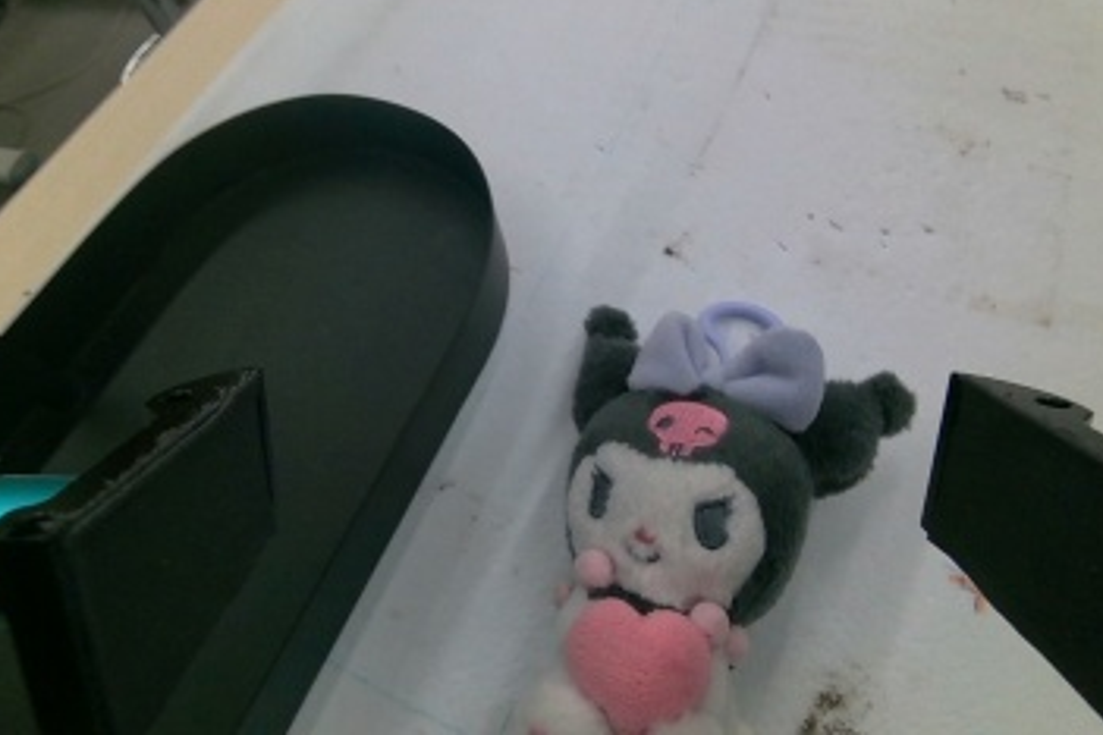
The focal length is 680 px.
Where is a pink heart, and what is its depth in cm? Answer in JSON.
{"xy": [639, 654], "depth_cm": 13.8}
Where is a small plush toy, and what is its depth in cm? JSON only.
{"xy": [724, 438], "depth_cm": 15.8}
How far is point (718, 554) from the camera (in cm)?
14.9
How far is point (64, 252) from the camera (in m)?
0.314
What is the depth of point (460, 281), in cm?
25.3
